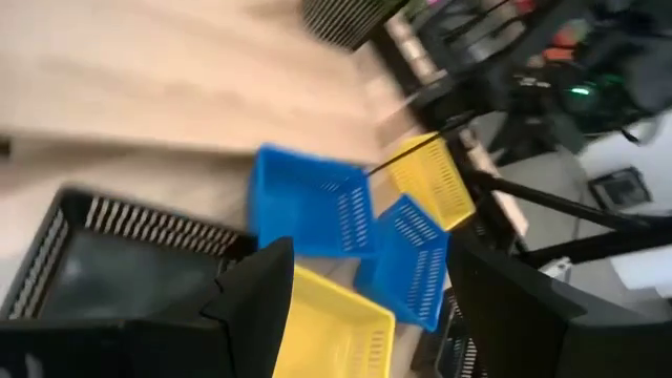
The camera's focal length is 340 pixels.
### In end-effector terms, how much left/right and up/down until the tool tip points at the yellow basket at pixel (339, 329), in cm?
1.1 centimeters left; 23.4 centimeters down

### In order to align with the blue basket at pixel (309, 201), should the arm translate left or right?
left

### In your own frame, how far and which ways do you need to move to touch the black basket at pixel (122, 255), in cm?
19.7 centimeters left; 9.4 centimeters down; 15.6 centimeters forward

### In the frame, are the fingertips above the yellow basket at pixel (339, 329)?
yes

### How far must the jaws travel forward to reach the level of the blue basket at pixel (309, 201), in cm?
31.3 centimeters

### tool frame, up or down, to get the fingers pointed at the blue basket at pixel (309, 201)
down

